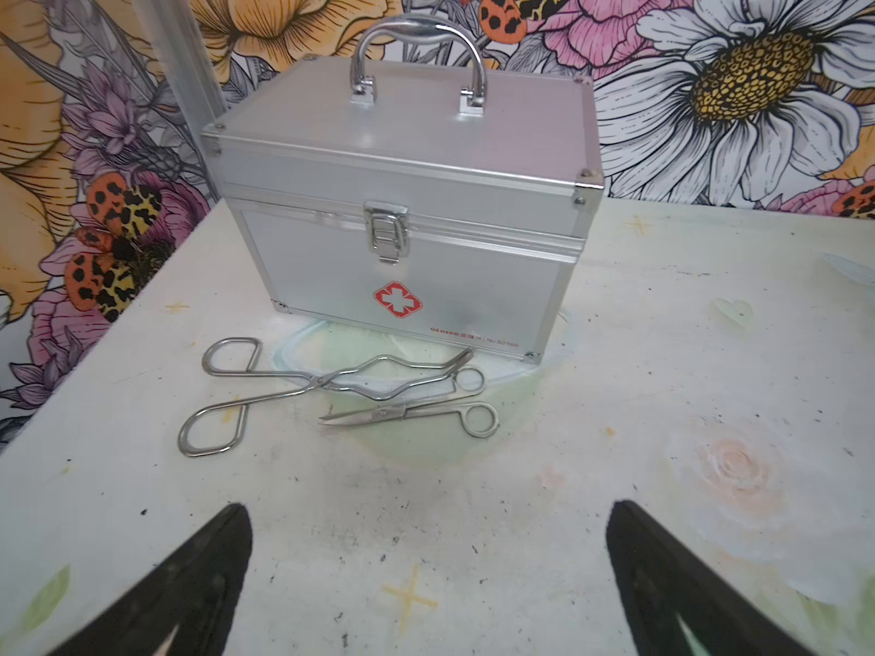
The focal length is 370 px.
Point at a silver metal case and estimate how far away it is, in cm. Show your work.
Position in the image: (414, 212)
Edges: (218, 188), (590, 223)
Apparent size = √((590 − 218)² + (223 − 188)²) = 374 px
Real size ≈ 25.0 cm
Distance from the camera = focal length × real size ÷ apparent size = 370 × 25.0 ÷ 374 = 24.7 cm
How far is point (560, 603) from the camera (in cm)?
21.6
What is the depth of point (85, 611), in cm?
21.3
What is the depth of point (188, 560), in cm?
7.2
